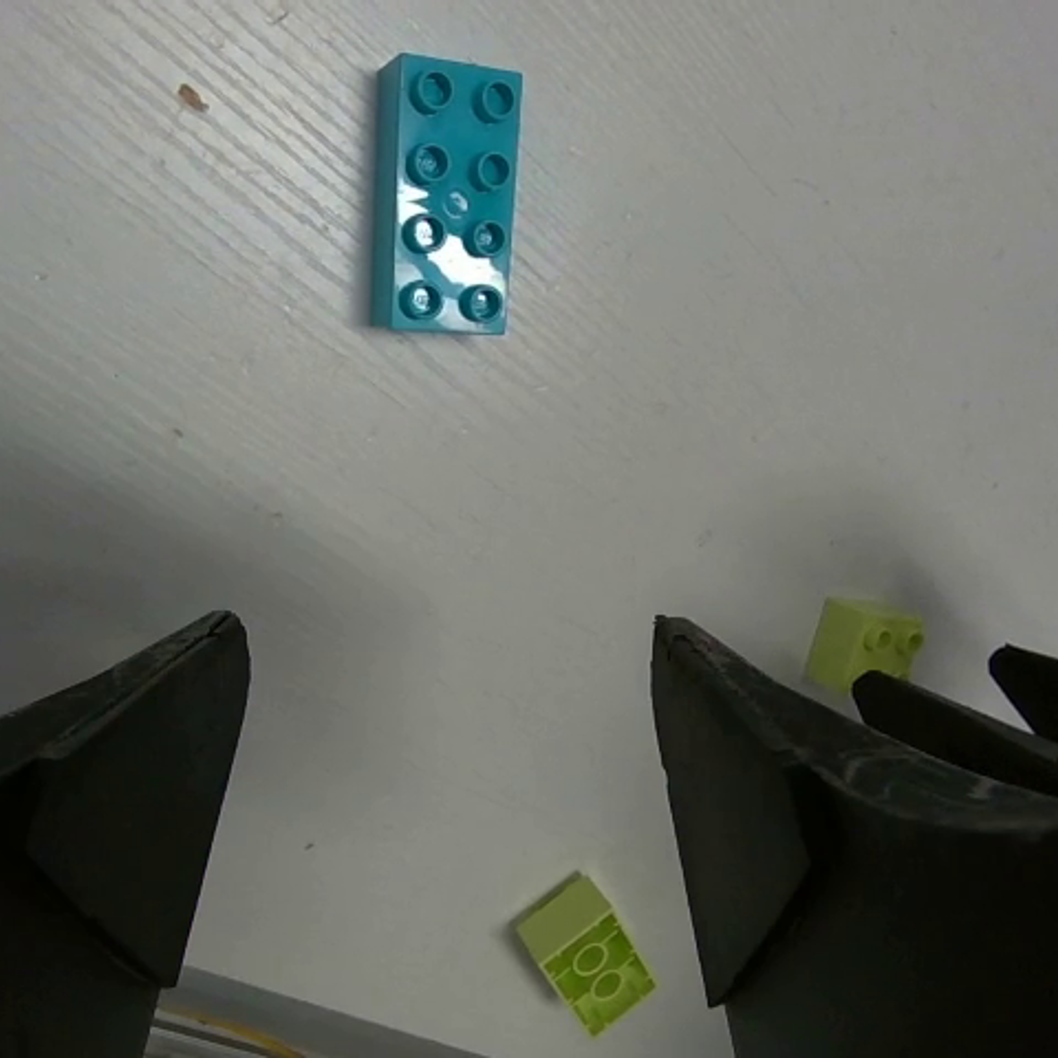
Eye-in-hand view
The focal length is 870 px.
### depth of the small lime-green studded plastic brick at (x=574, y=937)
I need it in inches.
Roughly 11.5 inches from the viewpoint.

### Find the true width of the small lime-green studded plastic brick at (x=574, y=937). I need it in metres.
I'd put it at 0.031 metres.

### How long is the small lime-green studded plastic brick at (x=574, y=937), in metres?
I'd guess 0.051 metres.

